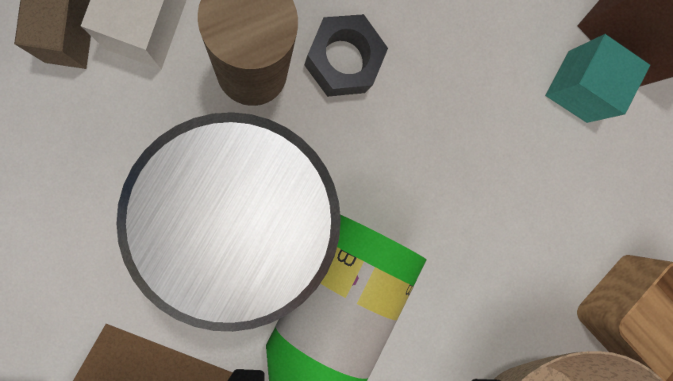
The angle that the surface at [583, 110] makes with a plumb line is 0°.
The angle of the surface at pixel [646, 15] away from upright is 0°.
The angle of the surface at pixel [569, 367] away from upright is 27°.
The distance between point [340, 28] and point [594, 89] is 14.5 centimetres.
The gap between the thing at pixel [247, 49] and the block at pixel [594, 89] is 15.9 centimetres.
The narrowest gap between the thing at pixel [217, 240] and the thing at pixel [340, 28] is 4.4 centimetres.
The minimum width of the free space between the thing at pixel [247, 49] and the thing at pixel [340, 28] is 1.0 centimetres.
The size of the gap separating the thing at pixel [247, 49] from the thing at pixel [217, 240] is 2.2 centimetres.
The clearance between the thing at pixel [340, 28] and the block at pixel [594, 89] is 10.7 centimetres.
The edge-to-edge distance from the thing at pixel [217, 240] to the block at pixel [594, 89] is 15.9 centimetres.
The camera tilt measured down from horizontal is 81°.
